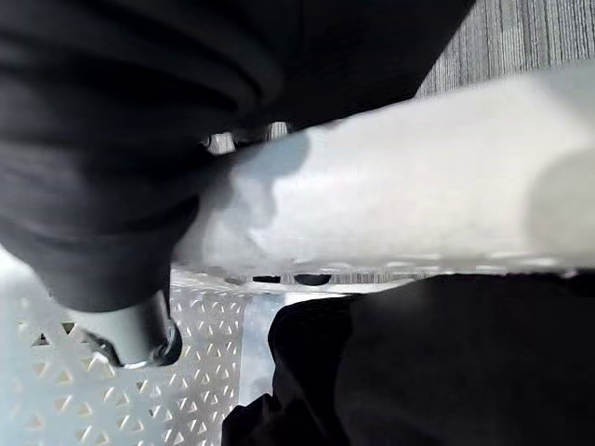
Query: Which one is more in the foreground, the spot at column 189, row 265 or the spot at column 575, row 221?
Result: the spot at column 575, row 221
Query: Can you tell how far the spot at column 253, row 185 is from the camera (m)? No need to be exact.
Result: 0.06 m
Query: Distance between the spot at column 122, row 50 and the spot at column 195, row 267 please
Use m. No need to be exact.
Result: 0.05 m
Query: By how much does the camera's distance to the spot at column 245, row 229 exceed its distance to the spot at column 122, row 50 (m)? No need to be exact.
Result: 0.03 m
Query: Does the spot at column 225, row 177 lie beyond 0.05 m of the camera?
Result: yes
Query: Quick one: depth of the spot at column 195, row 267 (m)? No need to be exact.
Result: 0.08 m
